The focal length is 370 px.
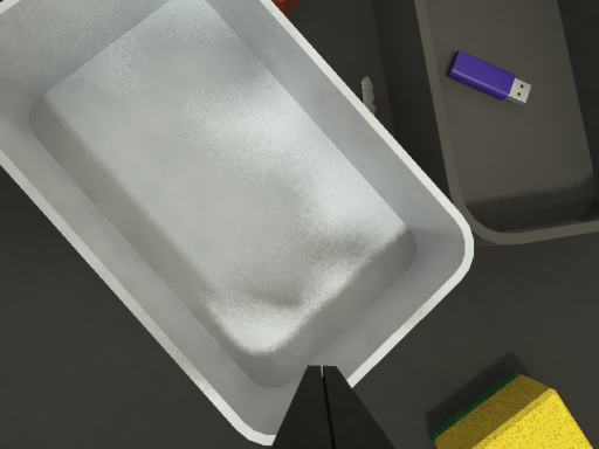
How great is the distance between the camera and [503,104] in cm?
22.3

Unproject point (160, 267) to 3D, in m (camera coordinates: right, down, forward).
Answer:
(-0.075, 0.023, 0.197)

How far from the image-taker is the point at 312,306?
0.20 meters

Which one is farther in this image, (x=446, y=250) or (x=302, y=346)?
(x=302, y=346)

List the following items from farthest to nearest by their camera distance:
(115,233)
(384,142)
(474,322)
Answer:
(474,322)
(115,233)
(384,142)

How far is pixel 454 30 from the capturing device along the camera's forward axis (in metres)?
0.22

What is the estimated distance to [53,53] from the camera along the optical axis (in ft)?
0.60

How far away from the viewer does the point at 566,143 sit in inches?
8.84

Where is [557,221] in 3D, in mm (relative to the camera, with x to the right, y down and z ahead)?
(155, -2, 220)

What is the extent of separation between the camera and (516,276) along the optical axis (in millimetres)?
218

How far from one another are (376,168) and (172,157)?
0.11 metres

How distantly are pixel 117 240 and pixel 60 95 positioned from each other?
0.09 m

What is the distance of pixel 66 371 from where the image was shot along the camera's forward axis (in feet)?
0.63

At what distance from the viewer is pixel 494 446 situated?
0.18 metres

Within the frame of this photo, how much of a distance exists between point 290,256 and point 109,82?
0.456ft

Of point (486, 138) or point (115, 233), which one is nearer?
point (115, 233)

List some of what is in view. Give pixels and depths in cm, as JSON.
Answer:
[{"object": "tray", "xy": [494, 135], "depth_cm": 22.1}, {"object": "bin", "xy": [225, 190], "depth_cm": 20.3}, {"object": "plug", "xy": [488, 78], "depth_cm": 21.5}]

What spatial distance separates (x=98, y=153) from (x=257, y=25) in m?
0.11
